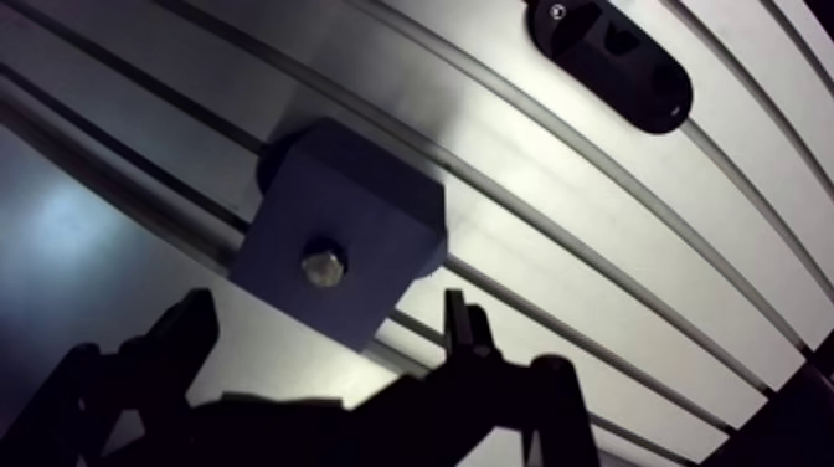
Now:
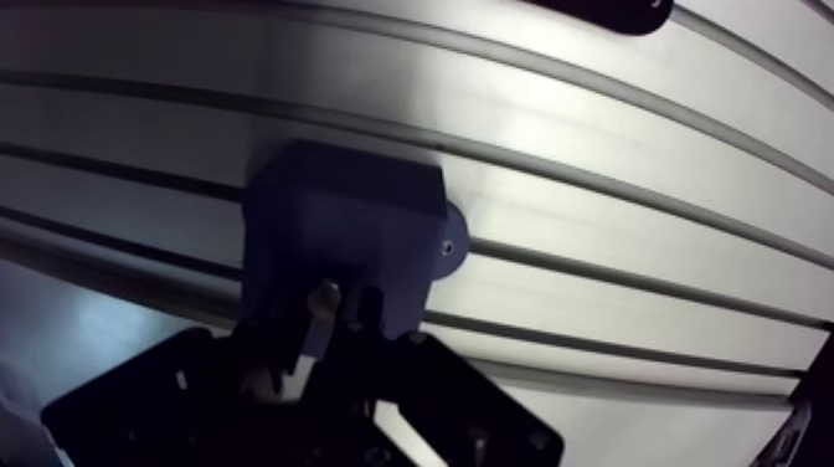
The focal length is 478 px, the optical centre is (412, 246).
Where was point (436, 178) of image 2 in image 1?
[439, 195]
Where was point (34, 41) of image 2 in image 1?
out of view
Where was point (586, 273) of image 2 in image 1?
[532, 315]
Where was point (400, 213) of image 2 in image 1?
[410, 212]
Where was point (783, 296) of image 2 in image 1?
[695, 389]
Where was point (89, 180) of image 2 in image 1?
[120, 83]
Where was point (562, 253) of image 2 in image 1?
[518, 291]
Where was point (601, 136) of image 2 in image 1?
[585, 203]
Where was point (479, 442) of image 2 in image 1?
moved
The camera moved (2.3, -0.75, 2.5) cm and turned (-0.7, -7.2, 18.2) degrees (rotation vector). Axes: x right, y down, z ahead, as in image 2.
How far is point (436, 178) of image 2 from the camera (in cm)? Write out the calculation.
Same point in image 1: (439, 195)
Lens distortion: small
With the camera's turn undone = (439, 195) rotated by (0.7, 7.2, -18.2) degrees = (480, 173)
Disparity in x = 480 - 436 = 44 px
Pixels from centre = 480 - 412 = 68 px
Depth = (focal length · move right - pixels from centre · move ahead) / disparity = (478 · 2.3 - 68 · 2.5) / 44 = (1099.4 - 170) / 44 = 929.4 / 44 = 21.1 cm
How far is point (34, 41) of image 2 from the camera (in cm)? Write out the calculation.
Same point in image 1: out of view, so can't triangulate
Estimated depth ≈ 19.9 cm
